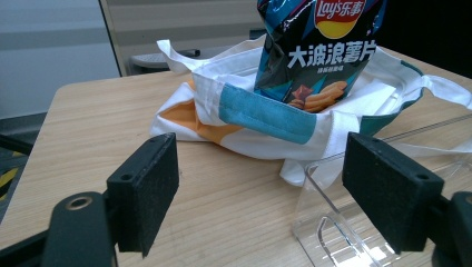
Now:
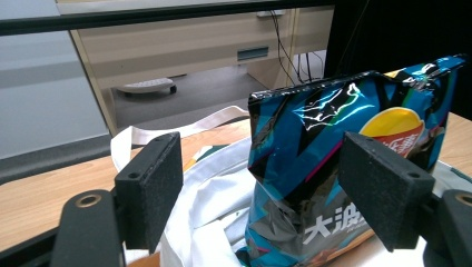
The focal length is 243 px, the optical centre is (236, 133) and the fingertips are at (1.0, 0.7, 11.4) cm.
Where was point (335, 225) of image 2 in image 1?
[309, 58]
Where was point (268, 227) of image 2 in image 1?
[267, 71]
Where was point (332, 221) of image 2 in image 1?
[306, 54]
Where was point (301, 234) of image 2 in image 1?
[286, 53]
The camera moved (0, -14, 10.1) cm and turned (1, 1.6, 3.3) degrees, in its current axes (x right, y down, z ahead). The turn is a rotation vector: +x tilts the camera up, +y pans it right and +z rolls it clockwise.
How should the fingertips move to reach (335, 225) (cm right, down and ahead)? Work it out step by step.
Match in image 1: (309, 58)
Lens distortion: small
With the camera's turn undone = (309, 58) rotated by (-1, -1.6, -3.3) degrees = (297, 59)
Disparity in y = 59 - 225 = -166 px
Pixels from centre = 59 - 133 = -74 px
Depth = (focal length * move down - pixels from centre * move ahead) / disparity = (243 * (-14) - (-74) * 10.1) / (-166) = (-3402 - (-747.4)) / (-166) = -2654.6 / (-166) = 16.0 cm
Right of the camera = (x - centre x) * depth / focal length = (335 - 236) * 16.0 / 243 = 6.5 cm
Down from the camera = (y - centre y) * depth / focal length = (225 - 133) * 16.0 / 243 = 6.1 cm
Offset = (right, down, depth) - fingertips = (6.5, 6.1, 16.0) - (1.0, 0.7, 11.4) = (5.5, 5.4, 4.6) cm
Between the fingers? no
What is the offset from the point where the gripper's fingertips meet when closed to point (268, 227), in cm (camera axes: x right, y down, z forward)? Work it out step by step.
Match in image 1: (267, 71)
Lens distortion: small
With the camera's turn undone = (267, 71) rotated by (-1, -1.6, -3.3) degrees = (257, 74)
Disparity in y = 74 - 227 = -153 px
Pixels from centre = 74 - 133 = -59 px
Depth = (focal length * move down - pixels from centre * move ahead) / disparity = (243 * (-14) - (-59) * 10.1) / (-153) = (-3402 - (-595.9)) / (-153) = -2806.1 / (-153) = 18.3 cm
Right of the camera = (x - centre x) * depth / focal length = (268 - 236) * 18.3 / 243 = 2.4 cm
Down from the camera = (y - centre y) * depth / focal length = (227 - 133) * 18.3 / 243 = 7.1 cm
Offset = (right, down, depth) - fingertips = (2.4, 7.1, 18.3) - (1.0, 0.7, 11.4) = (1.4, 6.4, 6.9) cm
Between the fingers? no
